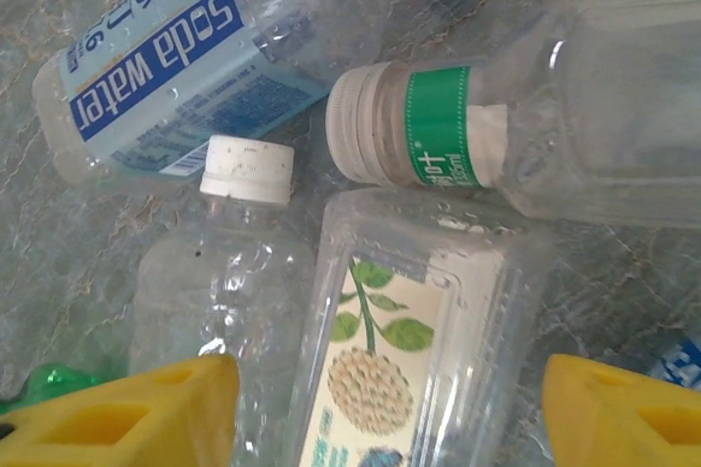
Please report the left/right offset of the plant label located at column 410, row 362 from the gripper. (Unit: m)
Right by 0.004 m
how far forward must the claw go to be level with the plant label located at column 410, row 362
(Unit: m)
About 0.015 m
